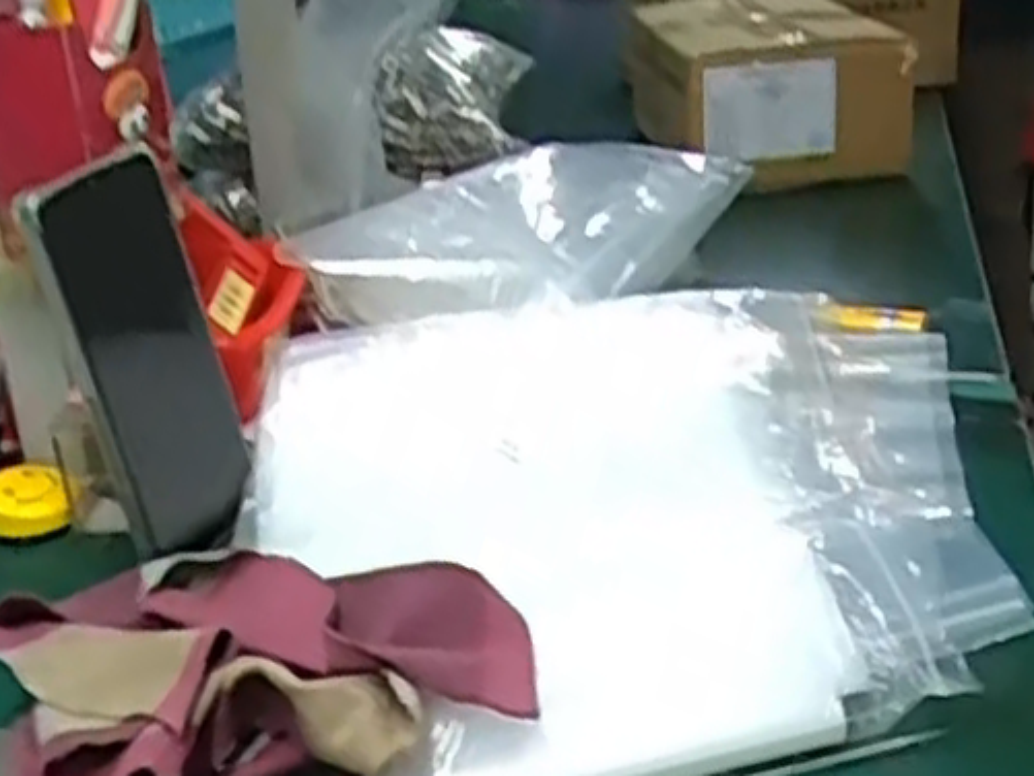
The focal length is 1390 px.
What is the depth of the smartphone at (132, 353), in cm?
57.9
